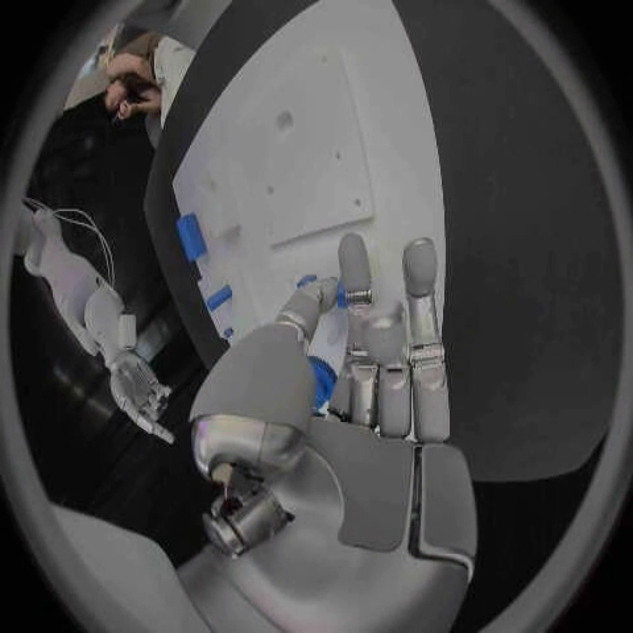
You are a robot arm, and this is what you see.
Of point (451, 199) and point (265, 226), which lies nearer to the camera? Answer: Point (451, 199)
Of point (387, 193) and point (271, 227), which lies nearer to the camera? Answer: Point (387, 193)
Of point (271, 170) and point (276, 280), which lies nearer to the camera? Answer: Point (271, 170)
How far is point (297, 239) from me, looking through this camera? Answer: 6.3 in
